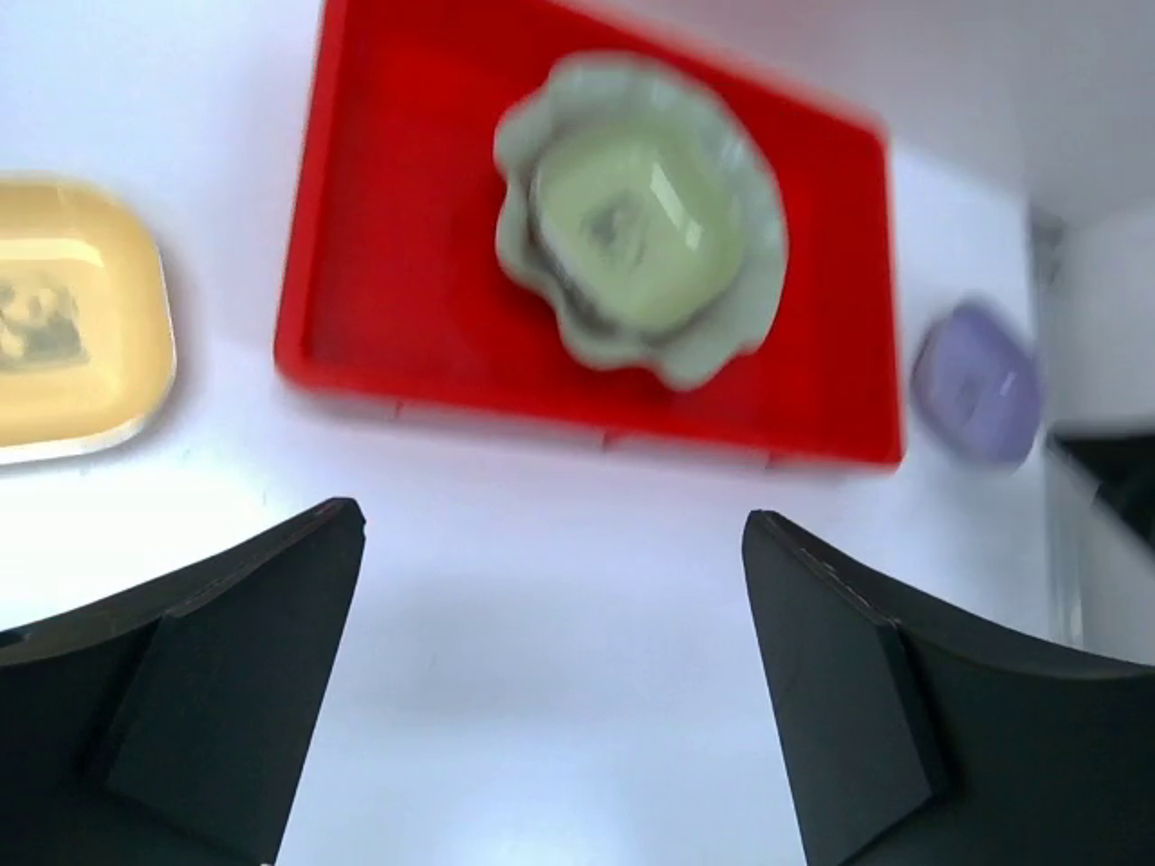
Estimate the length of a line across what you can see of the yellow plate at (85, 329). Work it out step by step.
True size ≈ 13.5 cm
Edge pixels: (87, 188), (87, 450)
Size in the image = 450 - 188 = 262 px
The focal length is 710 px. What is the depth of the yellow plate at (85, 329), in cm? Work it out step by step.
Depth = focal length × true size / size in the image = 710 × 13.5 / 262 = 36.6 cm
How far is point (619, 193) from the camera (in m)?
0.512
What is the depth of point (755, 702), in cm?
51.5
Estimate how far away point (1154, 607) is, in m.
0.685
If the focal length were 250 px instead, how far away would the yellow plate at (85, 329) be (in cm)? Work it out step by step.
Depth = focal length × true size / size in the image = 250 × 13.5 / 262 = 12.9 cm
